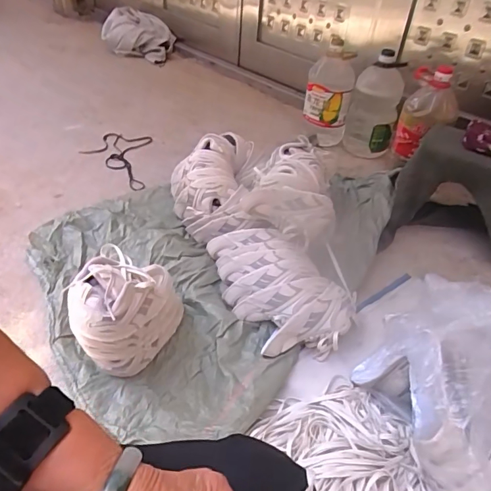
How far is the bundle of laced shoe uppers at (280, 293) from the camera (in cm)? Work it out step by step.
Endpoints: (214, 237), (336, 349)
Actual size ≈ 36.0 cm
Size in the image = sqrt((336 - 214)^2 + (349 - 237)^2) = 166 px
Focal length ≈ 420 px
Distance = focal length * actual size / size in the image = 420 * 36.0 / 166 = 91.1 cm
